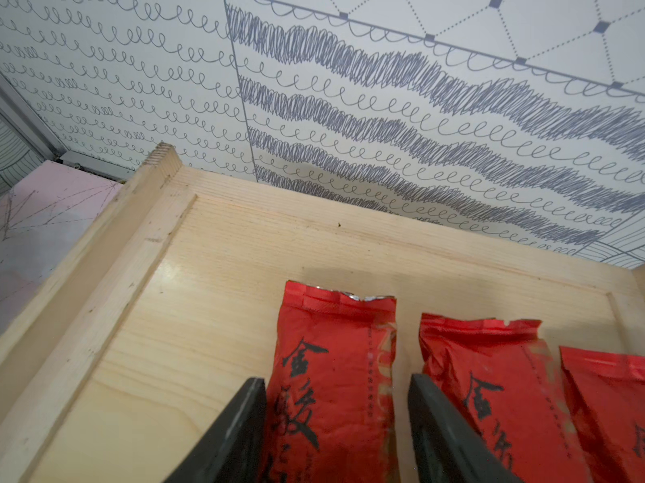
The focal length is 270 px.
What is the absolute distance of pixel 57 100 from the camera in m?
0.401

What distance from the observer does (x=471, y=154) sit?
10.09 inches

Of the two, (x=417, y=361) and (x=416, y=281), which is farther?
(x=416, y=281)

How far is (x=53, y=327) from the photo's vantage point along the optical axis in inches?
4.71

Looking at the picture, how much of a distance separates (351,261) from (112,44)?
35.0 centimetres

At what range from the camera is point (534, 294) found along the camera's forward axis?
0.489ft

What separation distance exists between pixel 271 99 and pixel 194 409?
0.264 metres

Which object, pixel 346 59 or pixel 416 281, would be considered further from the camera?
pixel 346 59

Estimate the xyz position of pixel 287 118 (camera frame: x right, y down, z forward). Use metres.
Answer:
(-0.037, -0.125, 0.295)

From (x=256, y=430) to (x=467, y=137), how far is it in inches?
10.50

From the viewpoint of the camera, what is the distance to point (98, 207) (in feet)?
1.367

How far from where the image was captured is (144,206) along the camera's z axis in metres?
0.155

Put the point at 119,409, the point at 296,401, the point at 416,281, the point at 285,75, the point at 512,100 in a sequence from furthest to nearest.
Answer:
the point at 285,75, the point at 512,100, the point at 416,281, the point at 119,409, the point at 296,401

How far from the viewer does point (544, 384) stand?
0.327 feet

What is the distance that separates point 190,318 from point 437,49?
0.786 feet

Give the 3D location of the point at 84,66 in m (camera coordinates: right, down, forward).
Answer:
(-0.286, -0.197, 0.336)

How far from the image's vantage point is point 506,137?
0.233 meters
